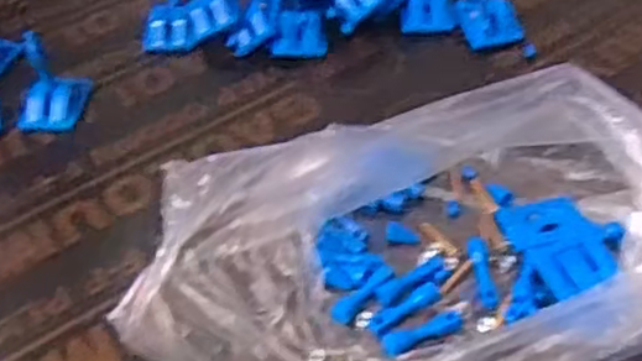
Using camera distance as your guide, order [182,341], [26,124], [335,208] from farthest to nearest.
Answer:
[26,124] → [335,208] → [182,341]

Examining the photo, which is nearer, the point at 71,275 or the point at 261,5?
the point at 71,275

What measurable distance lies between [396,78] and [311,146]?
150 mm

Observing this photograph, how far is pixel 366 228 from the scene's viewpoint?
0.434 metres

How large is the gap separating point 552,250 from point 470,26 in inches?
7.46

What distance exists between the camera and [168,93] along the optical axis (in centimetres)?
52.6

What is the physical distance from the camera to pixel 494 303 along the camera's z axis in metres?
0.401

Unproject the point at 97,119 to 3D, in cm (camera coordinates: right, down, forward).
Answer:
(-13.8, -3.8, 51.1)

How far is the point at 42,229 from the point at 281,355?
159 millimetres

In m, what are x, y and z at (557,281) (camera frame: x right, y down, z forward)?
(0.111, 0.047, 0.395)

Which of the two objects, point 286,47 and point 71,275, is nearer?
point 71,275

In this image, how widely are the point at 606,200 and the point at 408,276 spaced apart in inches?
4.31

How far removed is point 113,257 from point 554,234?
227 mm

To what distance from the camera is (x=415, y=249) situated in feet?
1.411

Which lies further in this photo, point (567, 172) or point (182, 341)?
point (567, 172)

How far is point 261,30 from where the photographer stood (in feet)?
1.772

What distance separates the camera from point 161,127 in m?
0.505

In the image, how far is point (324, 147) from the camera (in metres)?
0.396

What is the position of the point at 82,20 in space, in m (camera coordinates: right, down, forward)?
(-0.173, -0.116, 0.597)

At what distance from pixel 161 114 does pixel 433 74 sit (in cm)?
17.1

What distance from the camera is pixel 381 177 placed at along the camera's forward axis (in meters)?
0.416

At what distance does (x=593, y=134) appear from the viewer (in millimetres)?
406

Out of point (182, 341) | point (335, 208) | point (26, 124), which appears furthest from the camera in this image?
point (26, 124)
